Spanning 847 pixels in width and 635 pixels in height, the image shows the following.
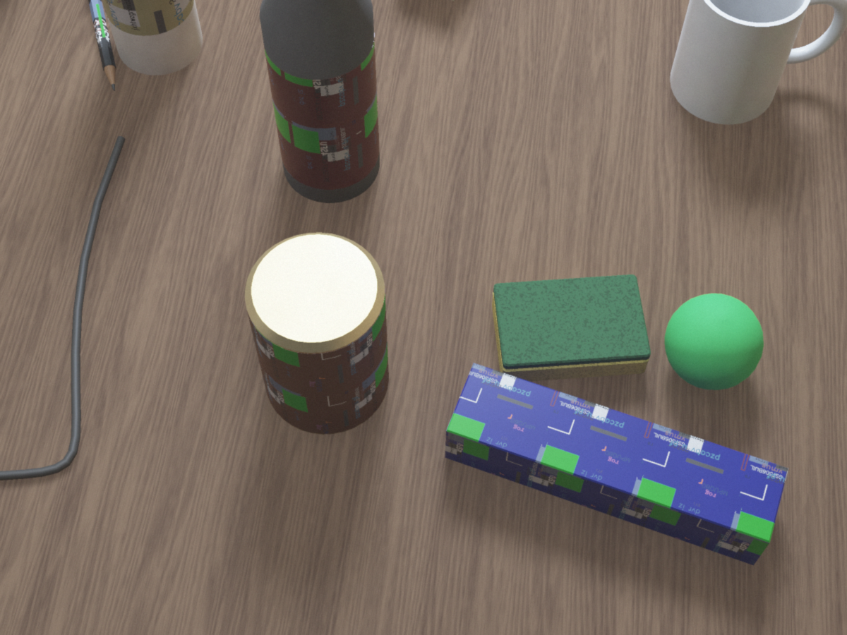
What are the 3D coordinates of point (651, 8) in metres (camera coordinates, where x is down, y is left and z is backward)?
(-0.222, -0.164, -0.908)

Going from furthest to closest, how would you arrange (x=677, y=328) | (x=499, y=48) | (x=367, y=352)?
(x=499, y=48) > (x=677, y=328) > (x=367, y=352)

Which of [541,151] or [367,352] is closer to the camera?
[367,352]

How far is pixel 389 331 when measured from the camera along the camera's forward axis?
77.7 centimetres

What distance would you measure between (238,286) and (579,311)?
0.21 meters

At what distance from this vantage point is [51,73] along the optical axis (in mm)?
877

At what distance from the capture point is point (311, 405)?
0.70 meters

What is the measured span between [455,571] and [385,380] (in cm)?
11.7

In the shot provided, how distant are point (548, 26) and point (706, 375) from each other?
12.09 inches

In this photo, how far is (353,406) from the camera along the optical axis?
2.349 ft

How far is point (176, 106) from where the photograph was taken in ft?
2.83

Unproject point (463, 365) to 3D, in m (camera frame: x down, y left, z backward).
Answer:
(0.029, -0.024, -0.766)

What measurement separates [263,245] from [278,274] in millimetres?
144

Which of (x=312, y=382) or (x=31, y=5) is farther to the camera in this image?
(x=31, y=5)

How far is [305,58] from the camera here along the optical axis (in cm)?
70.2

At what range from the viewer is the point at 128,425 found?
0.74 m

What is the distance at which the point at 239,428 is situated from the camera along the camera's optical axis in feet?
2.44
